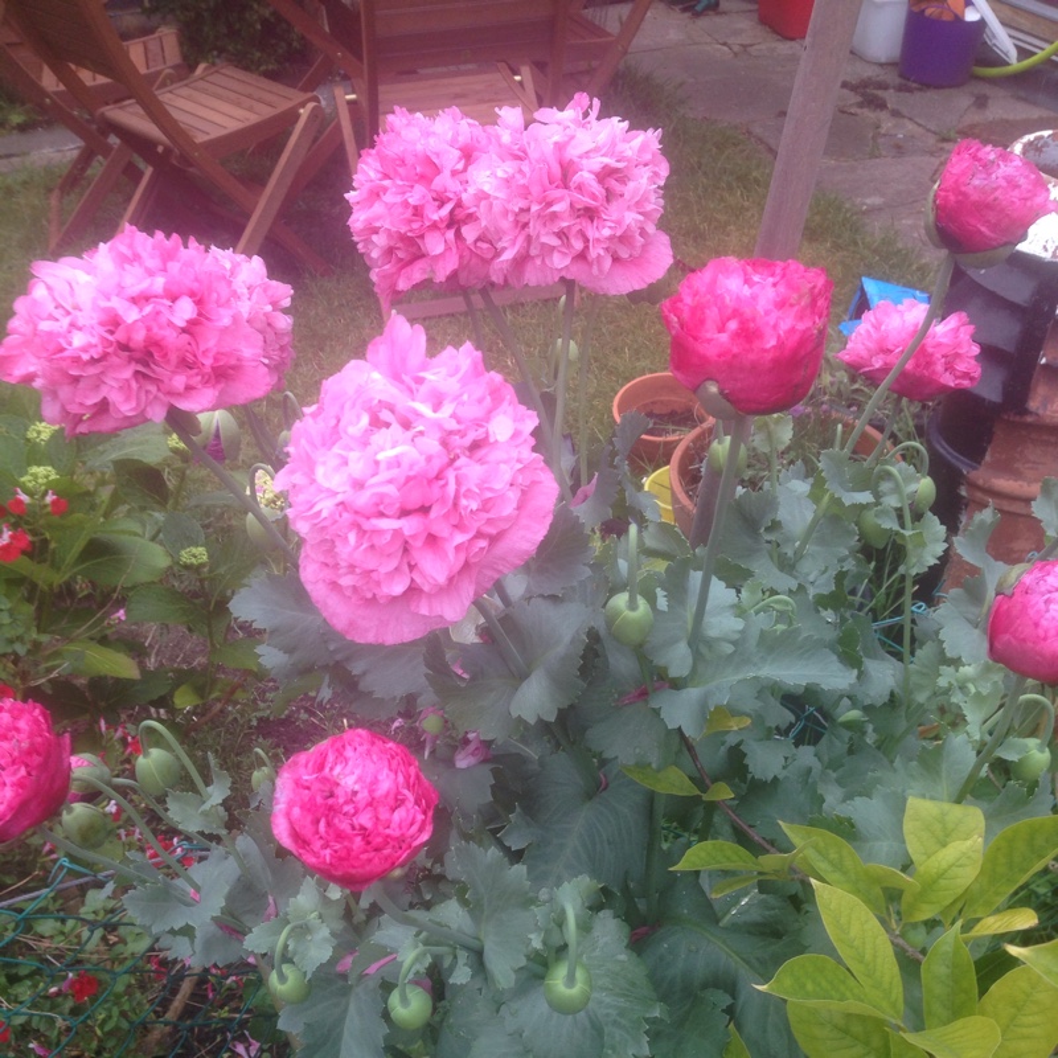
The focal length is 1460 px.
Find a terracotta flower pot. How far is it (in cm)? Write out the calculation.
Position in the image: (696, 456)
Endpoints: (669, 480), (876, 430)
Size in the image = √((876 - 669)² + (480 - 430)²) = 213 px
Real size ≈ 19.4 cm
Depth = focal length × real size / size in the image = 1460 × 19.4 / 213 = 133.0 cm
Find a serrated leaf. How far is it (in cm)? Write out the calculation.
Position in the image: (496, 907)
Endpoints: (475, 845), (513, 983)
Size in the image = √((513 - 475)² + (983 - 845)²) = 143 px
Real size ≈ 6.8 cm
Depth = focal length × real size / size in the image = 1460 × 6.8 / 143 = 69.4 cm
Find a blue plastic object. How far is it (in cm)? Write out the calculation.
Position in the image: (873, 298)
Endpoints: (837, 325), (923, 290)
Size in the image = √((923 - 837)² + (325 - 290)²) = 93 px
Real size ≈ 9.9 cm
Depth = focal length × real size / size in the image = 1460 × 9.9 / 93 = 155.4 cm
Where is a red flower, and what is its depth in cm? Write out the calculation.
Position in the image: (749, 332)
Endpoints: (669, 356), (829, 308)
Size in the image = √((829 - 669)² + (356 - 308)²) = 167 px
Real size ≈ 7.3 cm
Depth = focal length × real size / size in the image = 1460 × 7.3 / 167 = 63.8 cm
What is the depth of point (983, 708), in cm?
80.0
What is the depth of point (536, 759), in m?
0.803
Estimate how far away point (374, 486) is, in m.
0.602
